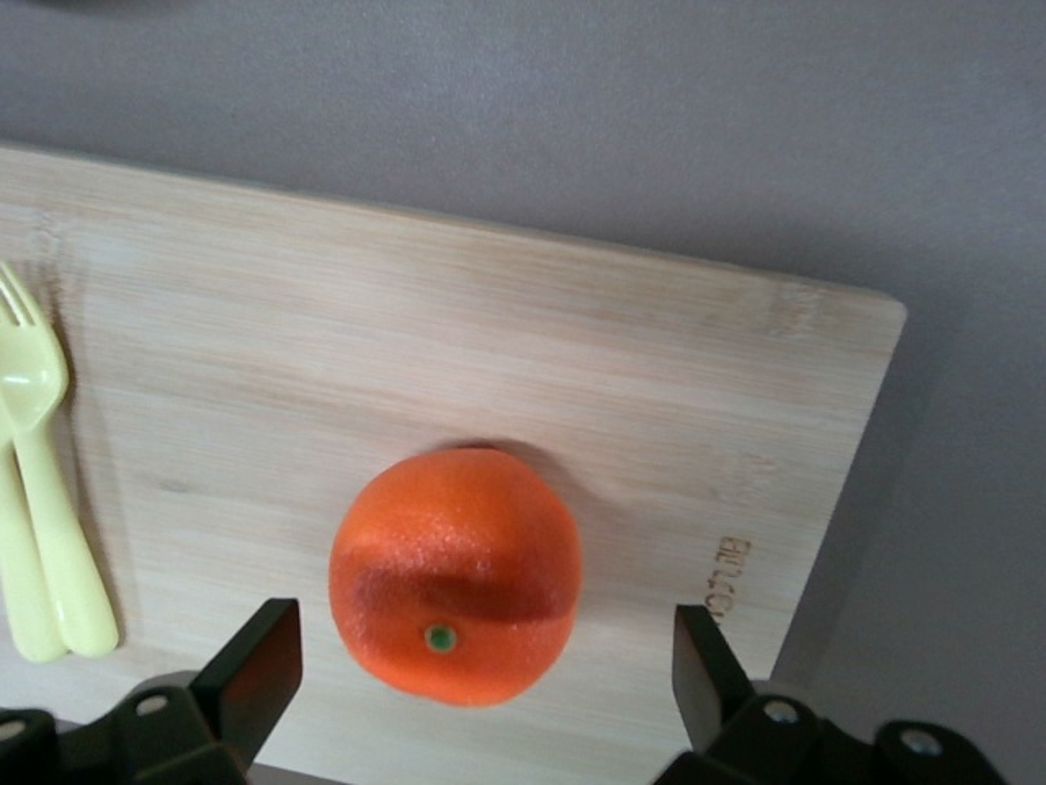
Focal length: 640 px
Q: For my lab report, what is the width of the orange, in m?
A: 0.071
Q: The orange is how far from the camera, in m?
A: 0.163
